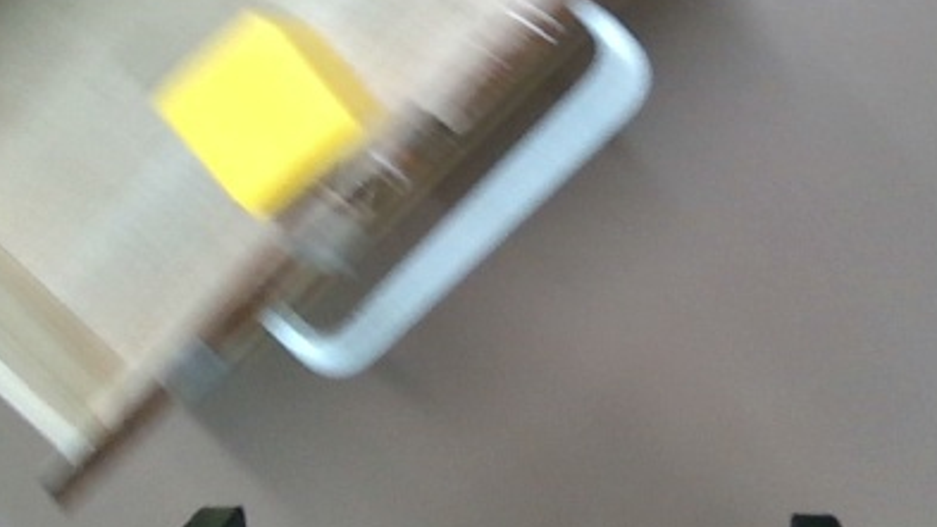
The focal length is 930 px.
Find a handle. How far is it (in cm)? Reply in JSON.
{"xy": [611, 91], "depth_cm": 31.5}
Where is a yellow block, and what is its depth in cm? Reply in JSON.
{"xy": [265, 103], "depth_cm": 29.5}
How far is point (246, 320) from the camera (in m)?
0.310
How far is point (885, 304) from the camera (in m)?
0.462
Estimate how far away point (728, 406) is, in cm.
47.2
